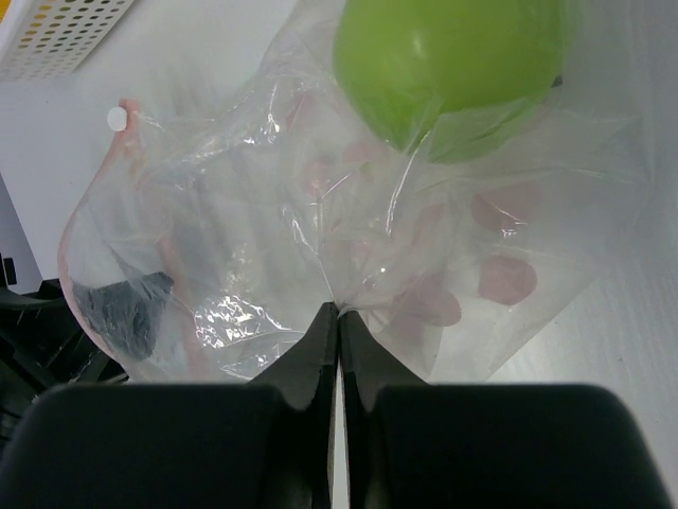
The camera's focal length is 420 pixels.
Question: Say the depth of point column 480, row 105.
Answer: I'd estimate 6.8 inches.

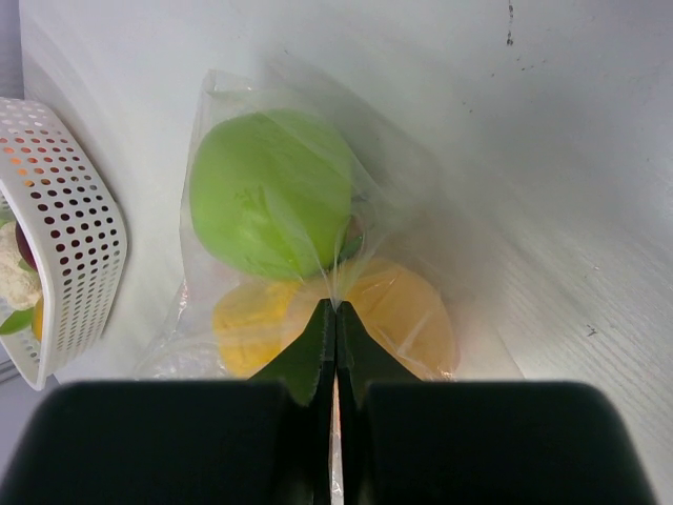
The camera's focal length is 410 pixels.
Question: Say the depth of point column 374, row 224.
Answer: I'd estimate 8.4 inches.

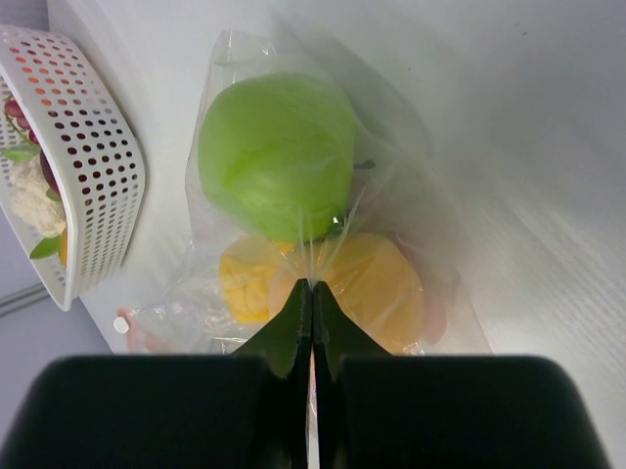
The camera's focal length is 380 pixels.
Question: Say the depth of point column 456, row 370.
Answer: I'd estimate 1.3 inches.

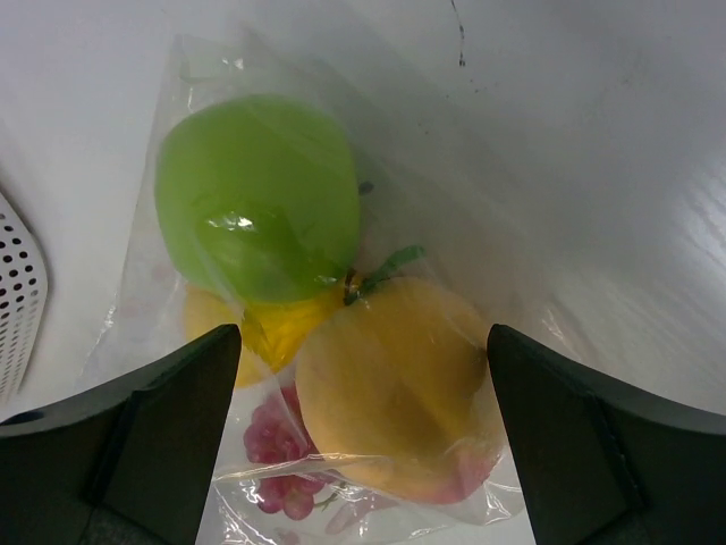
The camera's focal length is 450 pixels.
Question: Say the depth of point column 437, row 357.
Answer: I'd estimate 5.7 inches.

